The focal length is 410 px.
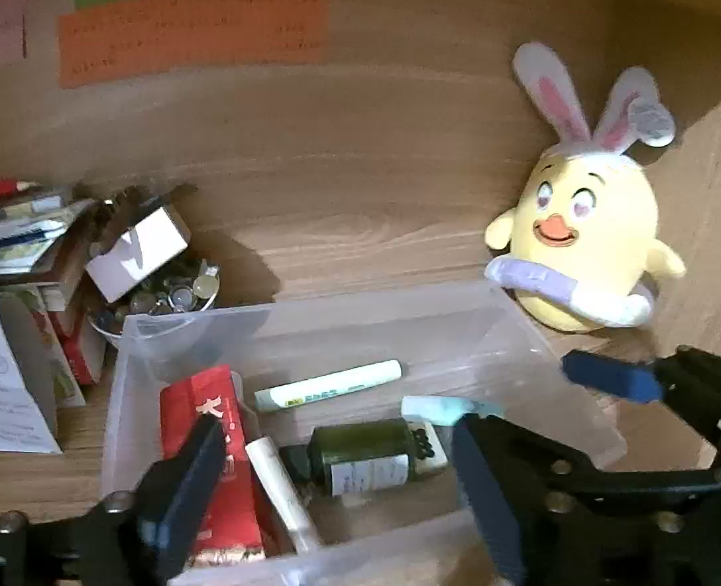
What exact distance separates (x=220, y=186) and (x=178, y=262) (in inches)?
2.83

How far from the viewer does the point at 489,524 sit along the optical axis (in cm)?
8.0

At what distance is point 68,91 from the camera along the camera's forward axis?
8.71 inches

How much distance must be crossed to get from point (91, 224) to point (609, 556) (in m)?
0.338

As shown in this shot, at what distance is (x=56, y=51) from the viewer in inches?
7.84

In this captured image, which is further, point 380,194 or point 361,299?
point 380,194

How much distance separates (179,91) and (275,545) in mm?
307

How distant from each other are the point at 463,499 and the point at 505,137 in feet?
1.095

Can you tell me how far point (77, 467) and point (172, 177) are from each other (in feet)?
0.762

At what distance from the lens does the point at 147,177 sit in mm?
287

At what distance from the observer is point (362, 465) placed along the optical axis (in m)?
0.200

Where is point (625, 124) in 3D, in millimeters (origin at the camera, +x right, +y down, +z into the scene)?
(256, -165, 307)

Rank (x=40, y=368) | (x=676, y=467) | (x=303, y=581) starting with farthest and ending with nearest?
(x=676, y=467) → (x=40, y=368) → (x=303, y=581)

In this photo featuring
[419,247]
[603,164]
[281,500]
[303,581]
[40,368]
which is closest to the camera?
[303,581]

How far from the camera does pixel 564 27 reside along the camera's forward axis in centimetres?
31.4

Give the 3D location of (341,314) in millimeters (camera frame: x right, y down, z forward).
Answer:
(-12, 14, 266)

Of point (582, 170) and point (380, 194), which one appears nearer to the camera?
point (582, 170)

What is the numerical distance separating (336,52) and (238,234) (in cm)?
17.7

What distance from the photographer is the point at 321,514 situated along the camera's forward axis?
0.687ft

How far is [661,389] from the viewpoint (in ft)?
0.485

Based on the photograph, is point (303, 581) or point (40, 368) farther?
point (40, 368)

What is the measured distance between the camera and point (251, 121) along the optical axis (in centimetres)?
29.4

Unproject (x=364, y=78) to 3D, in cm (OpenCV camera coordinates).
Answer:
(0.5, -17.7, 30.3)
